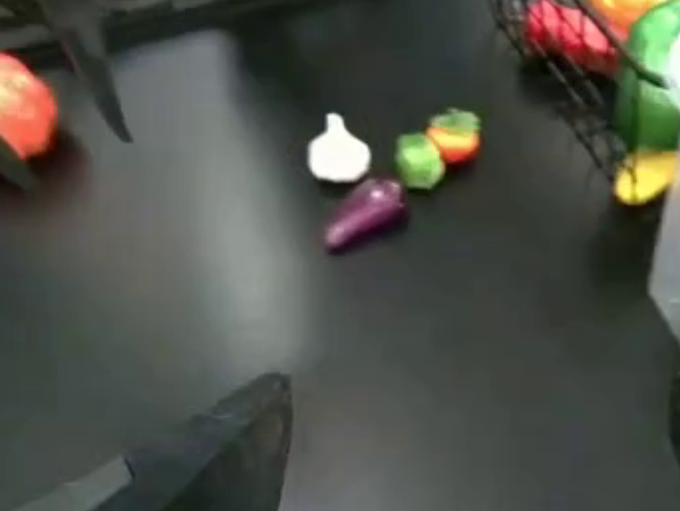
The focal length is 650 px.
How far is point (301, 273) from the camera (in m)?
0.384
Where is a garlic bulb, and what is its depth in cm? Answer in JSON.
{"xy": [340, 156], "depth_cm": 41.4}
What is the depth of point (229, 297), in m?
0.376
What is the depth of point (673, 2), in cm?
33.1
